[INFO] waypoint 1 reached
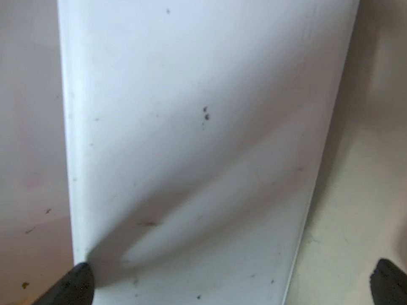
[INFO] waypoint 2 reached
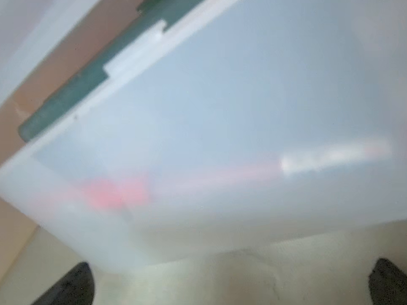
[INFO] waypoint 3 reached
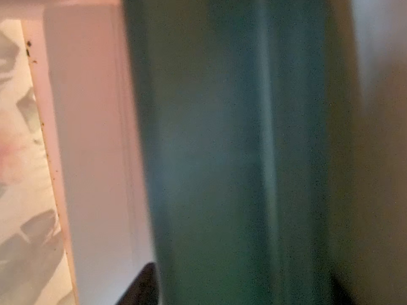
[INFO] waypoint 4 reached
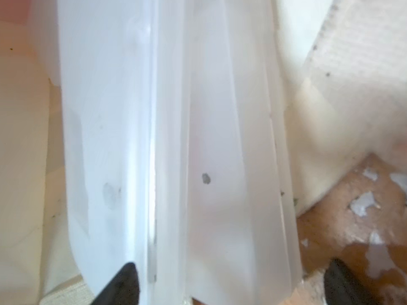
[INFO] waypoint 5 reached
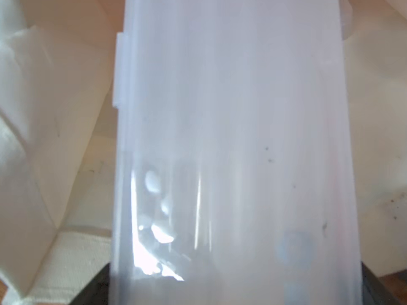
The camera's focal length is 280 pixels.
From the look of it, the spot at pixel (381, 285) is 0.081 m from the camera.
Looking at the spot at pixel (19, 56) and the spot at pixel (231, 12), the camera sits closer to the spot at pixel (231, 12).
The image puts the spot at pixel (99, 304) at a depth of 0.087 m.
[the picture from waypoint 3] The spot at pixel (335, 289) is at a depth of 0.083 m.
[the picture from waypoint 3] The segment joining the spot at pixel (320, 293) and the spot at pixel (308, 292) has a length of 0.004 m.
